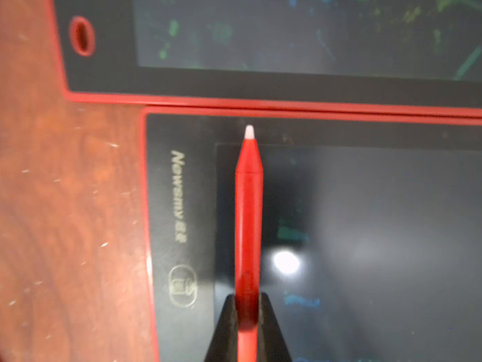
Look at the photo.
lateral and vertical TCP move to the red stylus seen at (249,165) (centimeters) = 0.1 left / 5.7 up
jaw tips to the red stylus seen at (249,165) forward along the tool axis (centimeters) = 0.7
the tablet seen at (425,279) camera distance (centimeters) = 10.8
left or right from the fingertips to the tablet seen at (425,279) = right
